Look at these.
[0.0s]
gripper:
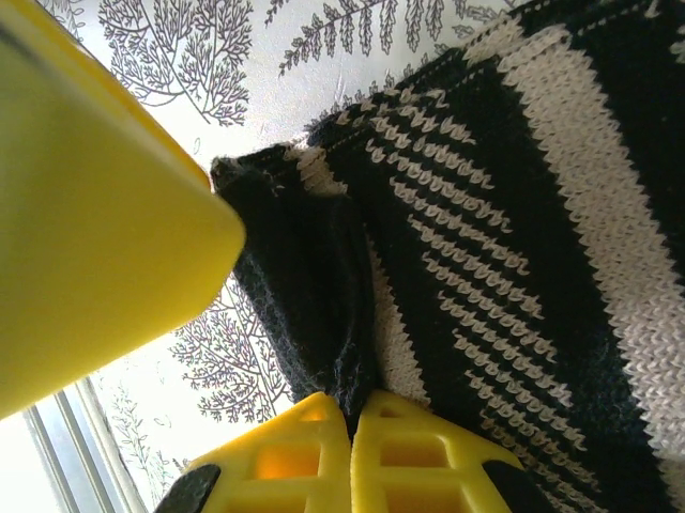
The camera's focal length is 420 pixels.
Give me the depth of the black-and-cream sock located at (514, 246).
7.1 centimetres.
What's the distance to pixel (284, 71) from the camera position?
10.0 centimetres.
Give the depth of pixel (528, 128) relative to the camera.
6.6 centimetres.
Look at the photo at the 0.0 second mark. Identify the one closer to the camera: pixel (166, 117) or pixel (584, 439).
Pixel (584, 439).
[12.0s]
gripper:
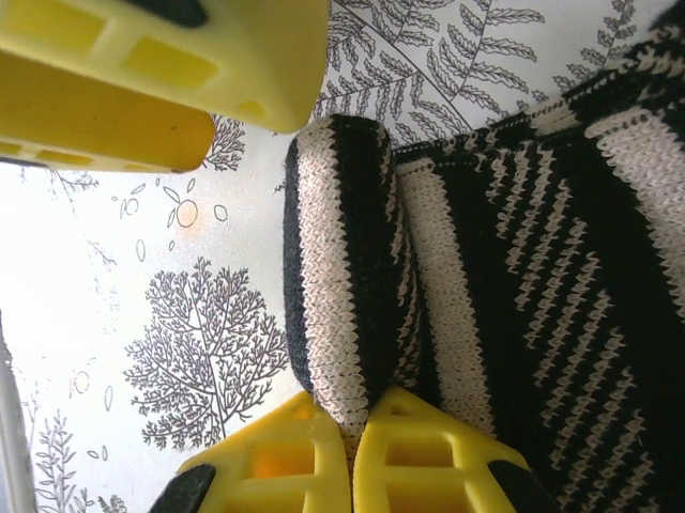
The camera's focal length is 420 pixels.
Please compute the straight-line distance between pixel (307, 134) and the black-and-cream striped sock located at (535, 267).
5.5 centimetres.
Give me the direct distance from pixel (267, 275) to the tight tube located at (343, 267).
4.8 centimetres.
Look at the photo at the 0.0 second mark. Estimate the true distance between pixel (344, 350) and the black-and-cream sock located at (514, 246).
3.8 centimetres.
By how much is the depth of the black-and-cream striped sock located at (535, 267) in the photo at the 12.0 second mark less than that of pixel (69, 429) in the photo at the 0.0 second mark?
9.4 centimetres.
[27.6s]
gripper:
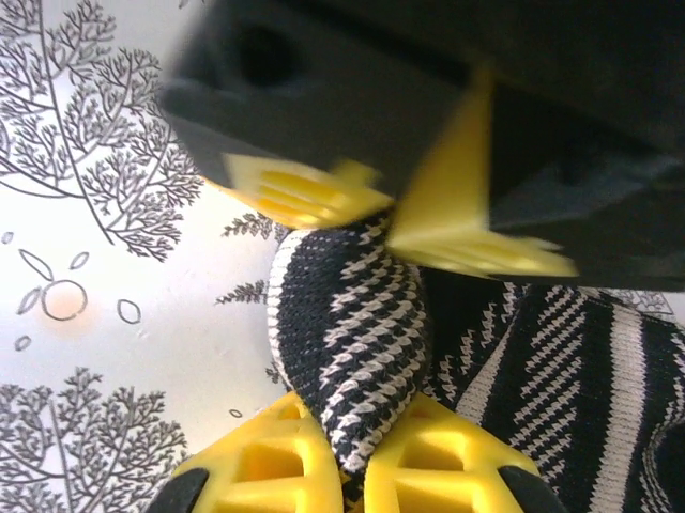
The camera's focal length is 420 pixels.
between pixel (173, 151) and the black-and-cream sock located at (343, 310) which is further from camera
Pixel (173, 151).
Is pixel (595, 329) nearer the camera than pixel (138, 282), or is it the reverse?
Pixel (138, 282).
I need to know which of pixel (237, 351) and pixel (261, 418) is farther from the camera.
Pixel (237, 351).
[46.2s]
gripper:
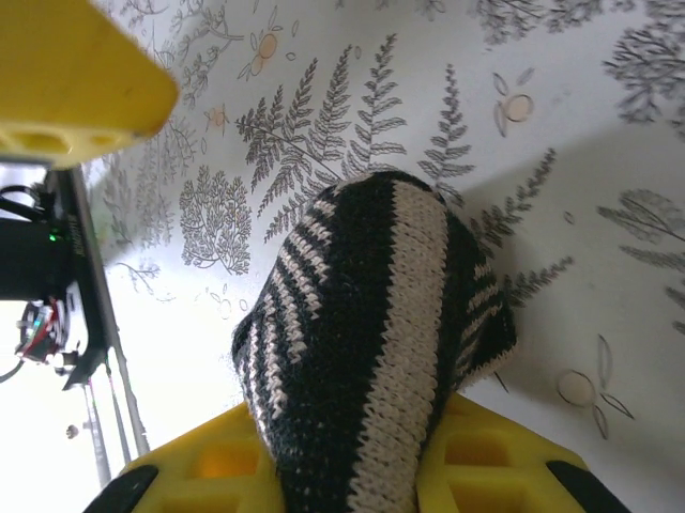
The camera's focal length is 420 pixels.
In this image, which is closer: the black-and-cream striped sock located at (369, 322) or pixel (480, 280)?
The black-and-cream striped sock located at (369, 322).
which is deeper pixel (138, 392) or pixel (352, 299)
Pixel (138, 392).
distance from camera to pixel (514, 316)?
10.8 centimetres.
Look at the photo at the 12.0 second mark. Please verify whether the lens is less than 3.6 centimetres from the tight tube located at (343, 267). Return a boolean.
False
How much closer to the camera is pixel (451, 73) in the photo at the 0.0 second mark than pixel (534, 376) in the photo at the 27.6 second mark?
5.3 centimetres.
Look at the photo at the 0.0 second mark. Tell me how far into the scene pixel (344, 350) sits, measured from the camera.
8.4 centimetres.
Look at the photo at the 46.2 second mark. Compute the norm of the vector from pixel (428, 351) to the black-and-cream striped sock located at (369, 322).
1.0 centimetres.
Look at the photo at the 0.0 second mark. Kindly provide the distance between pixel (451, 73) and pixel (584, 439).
6.7 centimetres.
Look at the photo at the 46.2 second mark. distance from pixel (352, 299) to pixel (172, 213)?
19.6 centimetres.
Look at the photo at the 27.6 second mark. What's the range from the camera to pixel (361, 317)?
7.5 centimetres.
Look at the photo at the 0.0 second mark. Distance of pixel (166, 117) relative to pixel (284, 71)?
4.4 centimetres.
